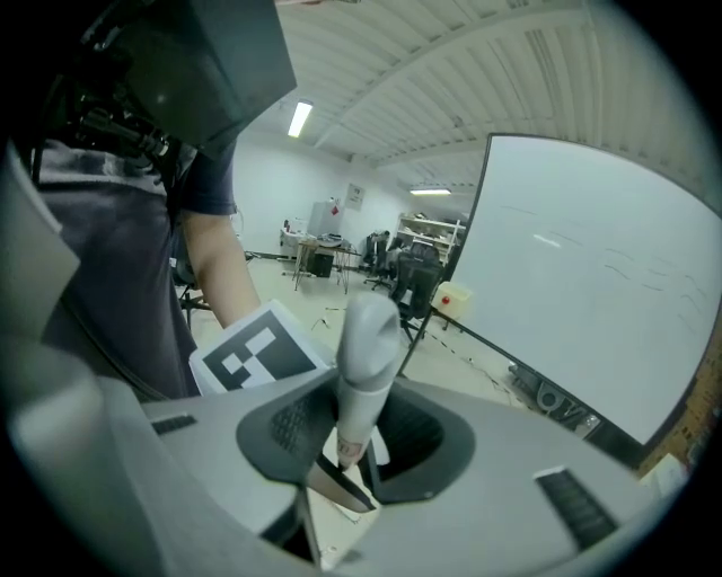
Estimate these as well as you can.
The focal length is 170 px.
The spot at pixel (276,214) sits 3.50 m from the camera.
Along the camera's viewing axis, the spot at pixel (399,219) is 4.88 m out.
The distance between the lens and the spot at pixel (469,165) is 2.41 m.
In camera coordinates, the spot at pixel (257,250) has a depth of 3.59 m.
